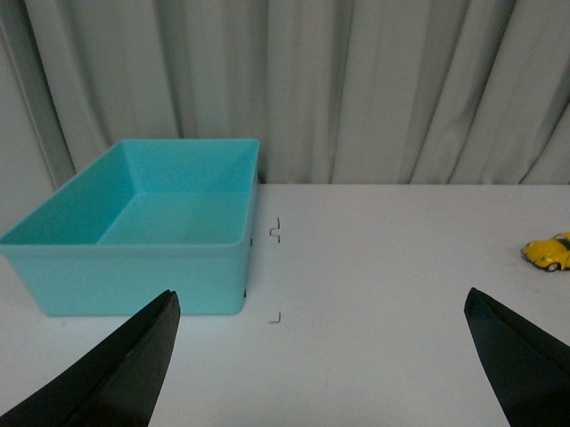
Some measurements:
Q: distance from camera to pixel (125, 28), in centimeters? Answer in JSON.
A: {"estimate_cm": 50.6}
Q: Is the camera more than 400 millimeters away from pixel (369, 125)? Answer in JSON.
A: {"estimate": true}
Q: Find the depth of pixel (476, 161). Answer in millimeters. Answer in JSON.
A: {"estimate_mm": 636}
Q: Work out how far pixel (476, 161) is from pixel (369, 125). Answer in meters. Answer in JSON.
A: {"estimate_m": 0.216}
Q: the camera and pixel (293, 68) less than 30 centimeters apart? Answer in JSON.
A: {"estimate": false}
